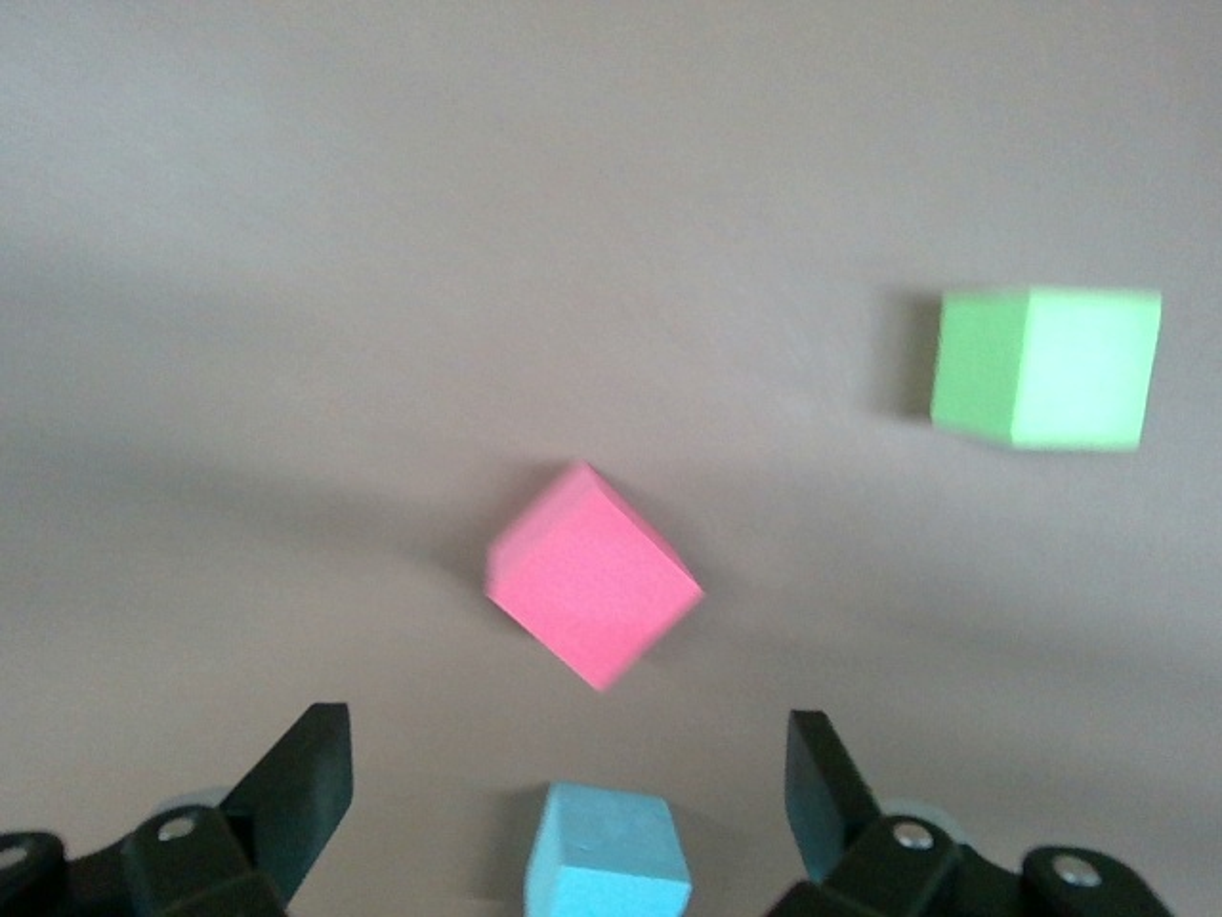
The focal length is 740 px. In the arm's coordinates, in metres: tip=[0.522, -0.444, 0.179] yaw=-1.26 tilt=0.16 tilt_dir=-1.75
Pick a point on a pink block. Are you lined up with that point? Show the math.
Pink block: at (583, 572)
Going straight down, the gripper lands at: (544, 576)
Gap right in the image: about 0.015 m
Gap up in the image: about 0.001 m
Image right, in the arm's axes = (cos(yaw), sin(yaw)) = (cos(-1.26), sin(-1.26)) = (0.306, -0.952)
Image up, in the arm's axes = (-sin(yaw), cos(yaw)) = (0.952, 0.306)
Move = gap right * image right + gap up * image up = 0.015 * (0.306, -0.952) + 0.001 * (0.952, 0.306) = (0.006, -0.014) m
Target = tip + move = (0.522, -0.444) + (0.006, -0.014) = (0.528, -0.458) m
Distance to move = sqrt(0.006^2 + (-0.014)^2) = 0.015 m
Lined up (within 0.02 m)? 0.015 < 0.02, so yes
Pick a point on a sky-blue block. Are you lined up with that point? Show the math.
Sky-blue block: at (608, 854)
Going straight down, the gripper lands at: (544, 576)
Gap right in the image: about 0.024 m
Gap up in the image: about -0.135 m
Image right, in the arm's axes = (cos(yaw), sin(yaw)) = (cos(-1.26), sin(-1.26)) = (0.306, -0.952)
Image up, in the arm's axes = (-sin(yaw), cos(yaw)) = (0.952, 0.306)
Move = gap right * image right + gap up * image up = 0.024 * (0.306, -0.952) + (-0.135) * (0.952, 0.306) = (-0.121, -0.064) m
Target = tip + move = (0.522, -0.444) + (-0.121, -0.064) = (0.401, -0.508) m
Distance to move = sqrt((-0.121)^2 + (-0.064)^2) = 0.137 m
Lined up (within 0.02 m)? 0.137 >= 0.02, so no
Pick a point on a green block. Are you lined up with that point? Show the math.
Green block: at (1045, 367)
Going straight down, the gripper lands at: (544, 576)
Gap right in the image: about 0.205 m
Gap up in the image: about 0.075 m
Image right, in the arm's axes = (cos(yaw), sin(yaw)) = (cos(-1.26), sin(-1.26)) = (0.306, -0.952)
Image up, in the arm's axes = (-sin(yaw), cos(yaw)) = (0.952, 0.306)
Move = gap right * image right + gap up * image up = 0.205 * (0.306, -0.952) + 0.075 * (0.952, 0.306) = (0.134, -0.172) m
Target = tip + move = (0.522, -0.444) + (0.134, -0.172) = (0.656, -0.616) m
Distance to move = sqrt(0.134^2 + (-0.172)^2) = 0.218 m
Lined up (within 0.02 m)? 0.218 >= 0.02, so no
